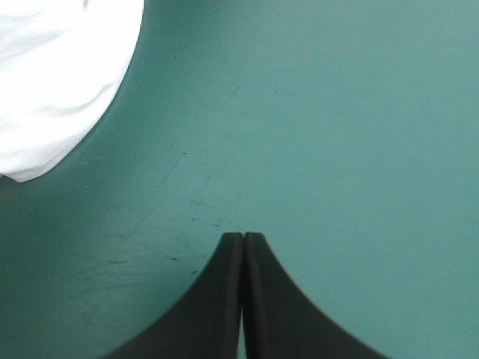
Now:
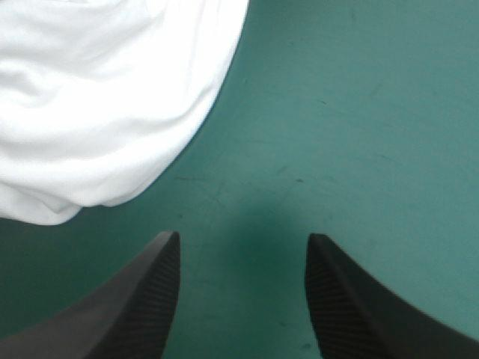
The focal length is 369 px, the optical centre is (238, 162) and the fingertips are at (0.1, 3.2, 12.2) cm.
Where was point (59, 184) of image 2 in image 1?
out of view
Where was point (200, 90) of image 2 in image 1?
[103, 85]
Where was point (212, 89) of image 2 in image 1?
[113, 85]
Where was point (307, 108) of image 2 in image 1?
[188, 101]
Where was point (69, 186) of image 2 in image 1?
out of view
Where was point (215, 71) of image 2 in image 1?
[116, 71]
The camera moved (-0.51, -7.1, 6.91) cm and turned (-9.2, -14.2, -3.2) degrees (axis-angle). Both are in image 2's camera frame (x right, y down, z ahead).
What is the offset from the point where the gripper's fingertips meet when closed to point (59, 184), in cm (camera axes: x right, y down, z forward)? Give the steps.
Same point in image 1: out of view, so can't triangulate
Estimated depth ≈ 23.2 cm
Right of the camera = (x - centre x) · depth / focal length = (59 - 238) · 23.2 / 369 = -11.3 cm
Down from the camera = (y - centre y) · depth / focal length = (184 - 162) · 23.2 / 369 = 1.4 cm
Offset = (right, down, depth) - fingertips = (-11.3, 1.4, 23.2) - (0.1, 3.2, 12.2) = (-11.4, -1.8, 11.0) cm
Between the fingers? no
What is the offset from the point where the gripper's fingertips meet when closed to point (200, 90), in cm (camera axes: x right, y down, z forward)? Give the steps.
Same point in image 1: (103, 85)
Lens distortion: small
Without the rotation = (103, 85) rotated by (9.2, 14.2, 3.2) degrees = (202, 22)
Parallax in y = 22 - 90 = -68 px
Pixels from centre = 22 - 162 = -140 px
Depth = (focal length · move down - pixels from centre · move ahead) / parallax = (369 · (-7.1) - (-140) · 6.91) / (-68) = (-2619.9 - (-967.4)) / (-68) = -1652.5 / (-68) = 24.3 cm
Right of the camera = (x - centre x) · depth / focal length = (200 - 238) · 24.3 / 369 = -2.5 cm
Down from the camera = (y - centre y) · depth / focal length = (90 - 162) · 24.3 / 369 = -4.7 cm
Offset = (right, down, depth) - fingertips = (-2.5, -4.7, 24.3) - (0.1, 3.2, 12.2) = (-2.6, -7.9, 12.1) cm
Between the fingers? no
